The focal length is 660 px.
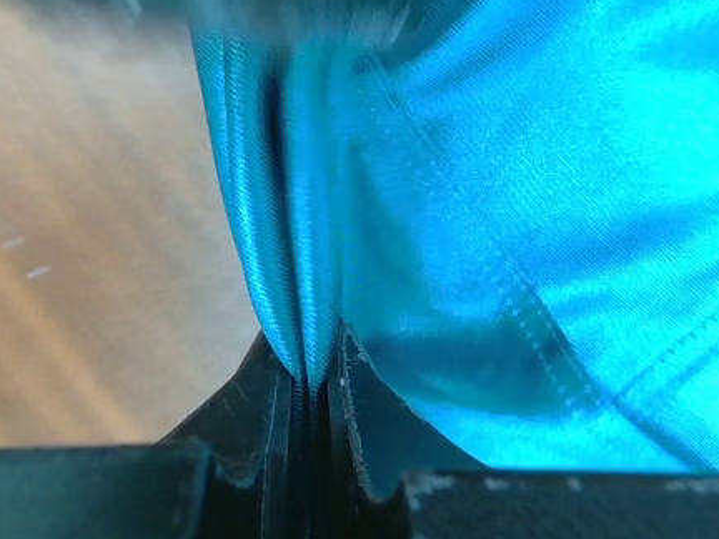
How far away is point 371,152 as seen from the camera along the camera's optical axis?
13.9 cm

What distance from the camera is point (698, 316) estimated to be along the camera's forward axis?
14.1 cm

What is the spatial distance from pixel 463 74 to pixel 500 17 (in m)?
0.013

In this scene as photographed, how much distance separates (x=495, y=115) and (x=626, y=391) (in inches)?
2.62

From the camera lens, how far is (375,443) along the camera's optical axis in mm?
83

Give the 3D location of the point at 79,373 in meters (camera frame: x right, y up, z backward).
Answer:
(-0.074, -0.028, -0.169)

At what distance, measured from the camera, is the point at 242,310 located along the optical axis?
0.518ft

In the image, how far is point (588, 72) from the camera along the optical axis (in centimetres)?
13.2

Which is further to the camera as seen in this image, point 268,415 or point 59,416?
point 59,416

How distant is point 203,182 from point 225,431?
8.1 centimetres

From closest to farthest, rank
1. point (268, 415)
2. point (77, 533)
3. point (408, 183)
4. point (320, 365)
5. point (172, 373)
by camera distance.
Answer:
point (77, 533) < point (268, 415) < point (320, 365) < point (408, 183) < point (172, 373)

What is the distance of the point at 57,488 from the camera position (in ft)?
0.106

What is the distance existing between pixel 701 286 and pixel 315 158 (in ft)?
0.277

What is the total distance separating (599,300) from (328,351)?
2.42 inches

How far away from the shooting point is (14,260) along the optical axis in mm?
164

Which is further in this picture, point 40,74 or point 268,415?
point 40,74

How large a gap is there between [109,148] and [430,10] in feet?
0.267

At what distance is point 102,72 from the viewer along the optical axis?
0.150 m

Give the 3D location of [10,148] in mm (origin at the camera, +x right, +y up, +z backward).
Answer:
(-87, 30, -157)

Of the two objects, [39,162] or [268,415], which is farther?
[39,162]

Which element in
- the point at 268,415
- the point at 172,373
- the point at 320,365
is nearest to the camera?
the point at 268,415

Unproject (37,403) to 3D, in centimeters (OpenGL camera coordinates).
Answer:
(-8.8, -3.6, -17.3)

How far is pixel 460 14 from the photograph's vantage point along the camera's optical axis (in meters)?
0.128
